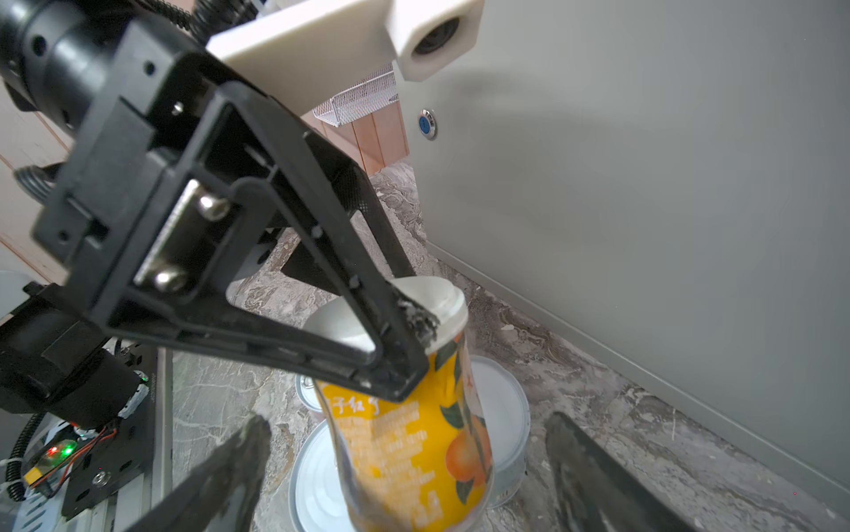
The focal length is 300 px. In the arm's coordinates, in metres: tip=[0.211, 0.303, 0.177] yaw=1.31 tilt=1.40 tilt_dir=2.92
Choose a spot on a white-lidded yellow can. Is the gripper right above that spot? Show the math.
White-lidded yellow can: at (415, 437)
Spot straight below the gripper: (400, 430)
Offset right in the picture ≈ 0.005 m
Offset up in the picture ≈ -0.002 m
Picture right, in the arm's axes = (cos(yaw), sin(yaw)) = (cos(1.31), sin(1.31)) = (0.258, 0.966)
Picture up, in the arm's axes = (-sin(yaw), cos(yaw)) = (-0.966, 0.258)
Move = offset right * picture right + offset up * picture up = 0.005 * (0.258, 0.966) + (-0.002) * (-0.966, 0.258) = (0.003, 0.004) m
Target = tip + move = (0.211, 0.303) + (0.003, 0.004) = (0.214, 0.307) m
Distance to move = sqrt(0.003^2 + 0.004^2) = 0.005 m
Lined up (within 0.02 m)? 0.005 < 0.02, so yes
